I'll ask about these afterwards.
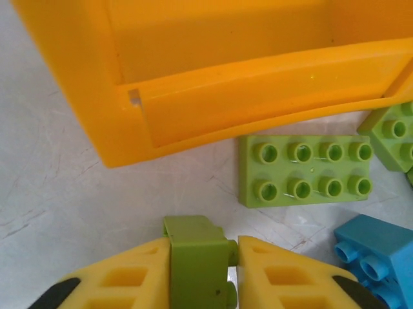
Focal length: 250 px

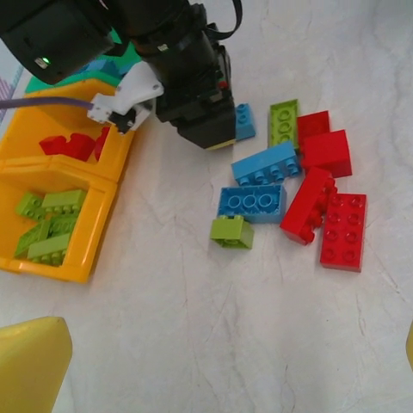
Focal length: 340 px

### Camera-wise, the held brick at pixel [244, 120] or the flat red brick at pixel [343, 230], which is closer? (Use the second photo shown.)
flat red brick

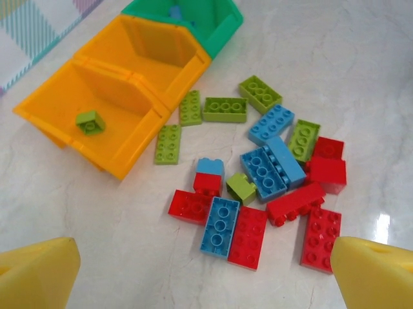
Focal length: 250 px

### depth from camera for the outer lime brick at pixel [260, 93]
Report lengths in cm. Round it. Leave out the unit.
39

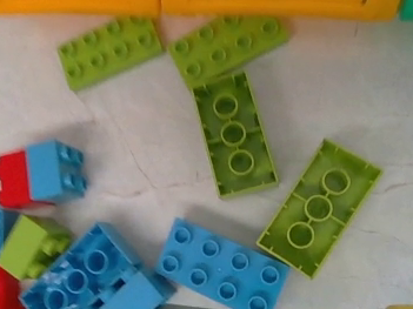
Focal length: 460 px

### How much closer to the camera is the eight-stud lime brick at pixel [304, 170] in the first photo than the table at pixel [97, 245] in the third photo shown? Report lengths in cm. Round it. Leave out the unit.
20

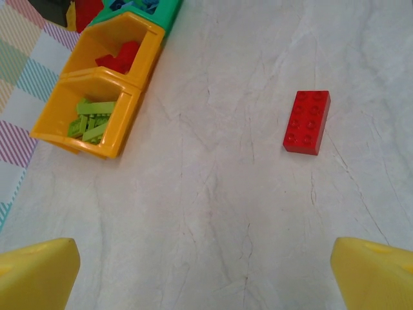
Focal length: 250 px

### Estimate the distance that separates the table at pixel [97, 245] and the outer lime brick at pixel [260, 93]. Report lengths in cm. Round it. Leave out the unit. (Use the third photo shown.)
31

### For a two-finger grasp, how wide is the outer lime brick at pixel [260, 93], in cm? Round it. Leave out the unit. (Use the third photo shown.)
4

